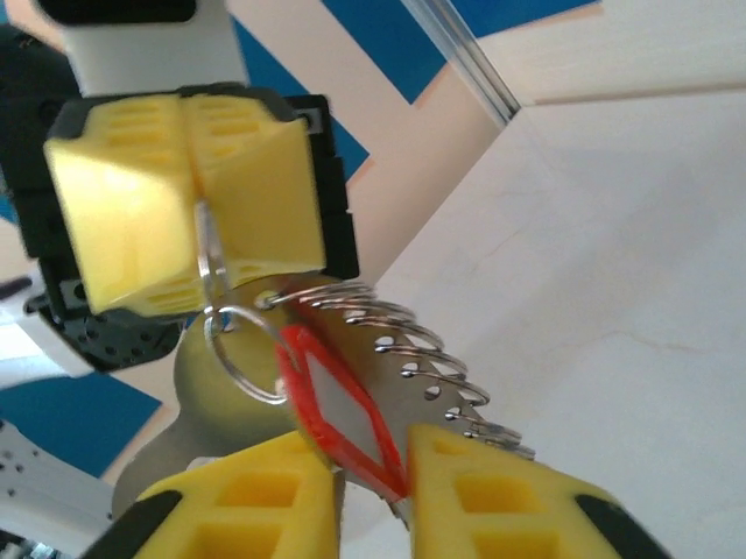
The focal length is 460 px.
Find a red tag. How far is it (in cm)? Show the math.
Location: (332, 404)
Opposite edges: (287, 344), (400, 498)
Apparent span = √((400 - 287)² + (498 - 344)²) = 191 px
True span ≈ 3.2 cm
Depth = focal length × true span / apparent span = 460 × 3.2 / 191 = 7.7 cm
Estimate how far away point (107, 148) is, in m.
0.083
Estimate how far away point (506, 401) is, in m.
0.447
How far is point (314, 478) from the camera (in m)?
0.068
